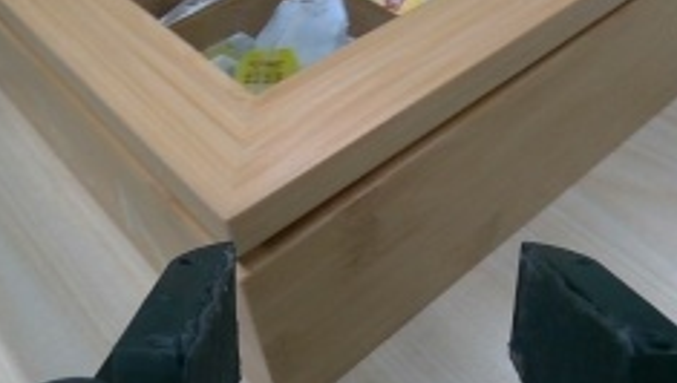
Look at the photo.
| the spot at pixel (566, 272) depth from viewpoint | 9 cm |
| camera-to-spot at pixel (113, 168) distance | 17 cm |
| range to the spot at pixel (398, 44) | 14 cm |
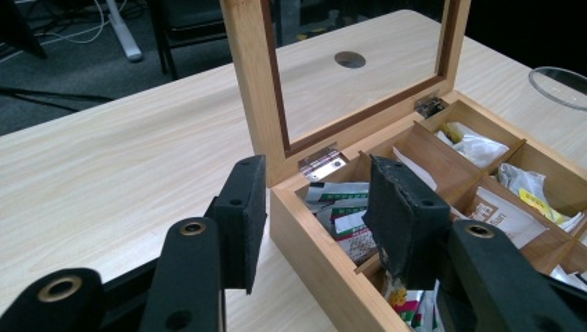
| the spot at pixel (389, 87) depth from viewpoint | 26 cm |
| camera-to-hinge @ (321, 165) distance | 23 cm |
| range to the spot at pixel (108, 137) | 33 cm |
